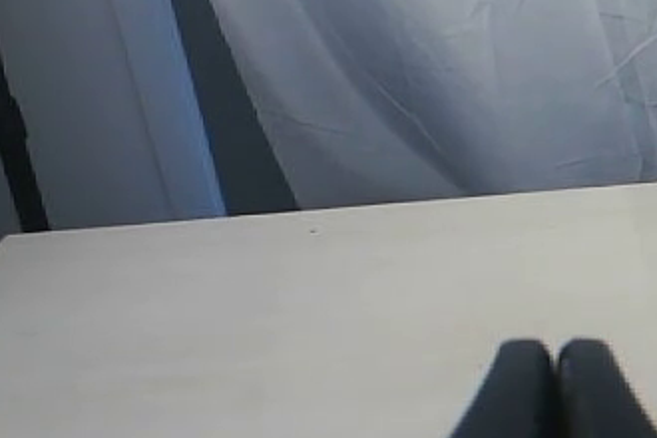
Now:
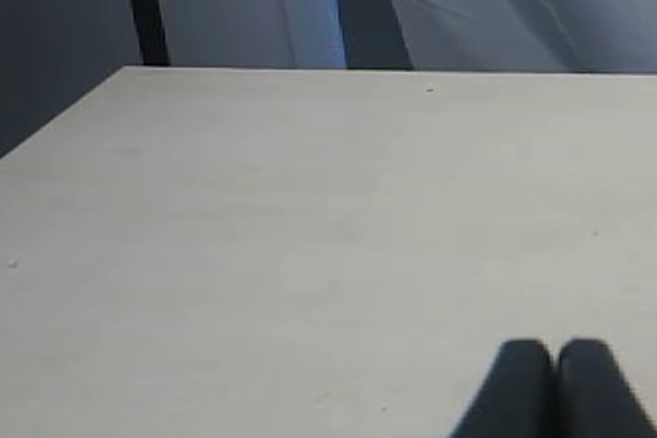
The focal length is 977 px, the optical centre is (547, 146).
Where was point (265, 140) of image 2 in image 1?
[160, 304]
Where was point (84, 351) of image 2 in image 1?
out of view
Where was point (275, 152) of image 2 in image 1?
[172, 316]
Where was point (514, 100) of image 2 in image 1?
[392, 234]
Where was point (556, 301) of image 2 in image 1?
out of view
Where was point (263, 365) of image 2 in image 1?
out of view
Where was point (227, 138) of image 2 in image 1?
[123, 306]
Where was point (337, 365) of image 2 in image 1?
out of view
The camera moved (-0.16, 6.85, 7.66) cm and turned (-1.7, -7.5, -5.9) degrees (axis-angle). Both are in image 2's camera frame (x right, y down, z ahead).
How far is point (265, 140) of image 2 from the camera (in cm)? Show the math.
Match in image 1: (160, 304)
Lens distortion: small
With the camera's turn undone = (160, 304) rotated by (1.7, 7.5, 5.9) degrees = (291, 236)
Parallax in y = 236 − 140 = 96 px
Pixels from centre = 236 − 146 = 90 px
Depth = (focal length × move down − pixels from centre × move ahead) ÷ parallax = (977 × 6.85 − 90 × 7.66) ÷ 96 = (6692.45 − 689.4) ÷ 96 = 6003.05 ÷ 96 = 62.5 cm
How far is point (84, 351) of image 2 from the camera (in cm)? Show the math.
Match in image 1: out of view, so can't triangulate
Depth ≈ 44.8 cm
